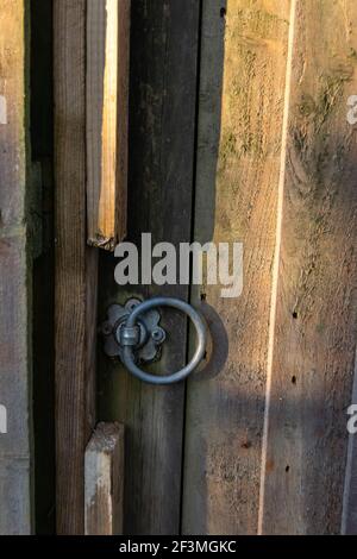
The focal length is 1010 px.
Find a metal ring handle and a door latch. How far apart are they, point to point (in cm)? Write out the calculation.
Metal ring handle: pixel (196, 355), depth ≈ 95.8 cm
Door latch: pixel (148, 337), depth ≈ 96.9 cm
Offset in the image plane ≈ 4.9 cm
Depth offset = 96.9 - 95.8 = 1.1 cm
Distance = √(offset in the image plane² + depth offset²) = √(4.9² + 1.1²) = 5.0 cm
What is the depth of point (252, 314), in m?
0.963
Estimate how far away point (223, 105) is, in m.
0.930
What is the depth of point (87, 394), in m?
0.950
